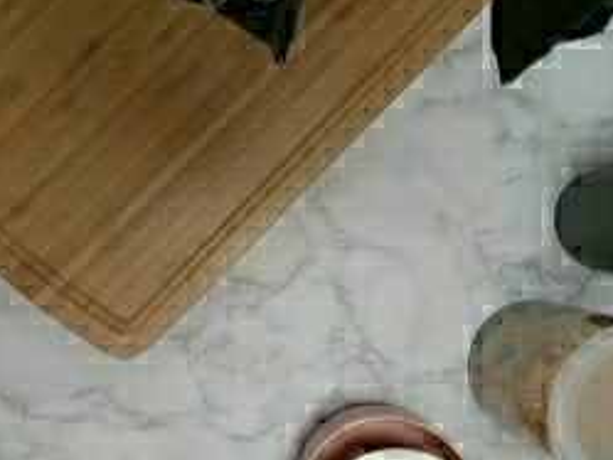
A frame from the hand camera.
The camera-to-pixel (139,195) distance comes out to 49 centimetres.
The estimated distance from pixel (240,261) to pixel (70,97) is 16 centimetres.
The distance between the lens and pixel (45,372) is 51 centimetres.
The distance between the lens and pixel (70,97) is 49 centimetres.
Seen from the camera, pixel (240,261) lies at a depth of 52 centimetres.
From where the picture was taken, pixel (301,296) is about 52 centimetres away.
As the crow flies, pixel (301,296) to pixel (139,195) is 13 centimetres.
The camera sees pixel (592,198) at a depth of 48 centimetres.
